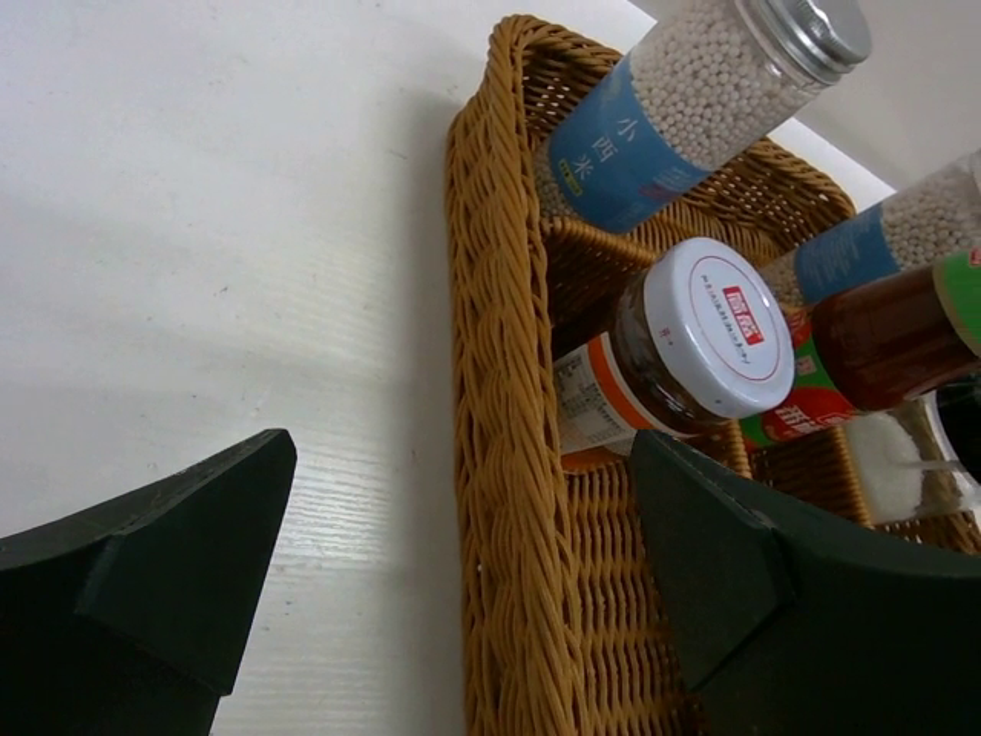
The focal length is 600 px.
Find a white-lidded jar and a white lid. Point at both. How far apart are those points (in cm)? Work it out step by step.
White-lidded jar: pixel (693, 356), depth: about 17.8 cm
White lid: pixel (721, 333), depth: about 18.6 cm
Gap in the image plane: about 1.4 cm
Depth gap = 18.6 - 17.8 = 0.8 cm
Straight-line distance = sqrt(gap in the image plane^2 + depth gap^2) = sqrt(1.4^2 + 0.8^2) = 1.6 cm
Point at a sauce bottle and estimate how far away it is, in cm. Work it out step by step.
Pixel: (891, 338)
Edges: (845, 292), (884, 408)
Size in pixels = sqrt((884 - 845)^2 + (408 - 292)^2) = 122 px
True size: about 4.9 cm
Distance from the camera = focal length * true size / size in pixels = 600 * 4.9 / 122 = 24.1 cm
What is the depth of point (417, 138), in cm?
29.8
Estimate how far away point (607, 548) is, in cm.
25.3
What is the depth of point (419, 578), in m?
0.215
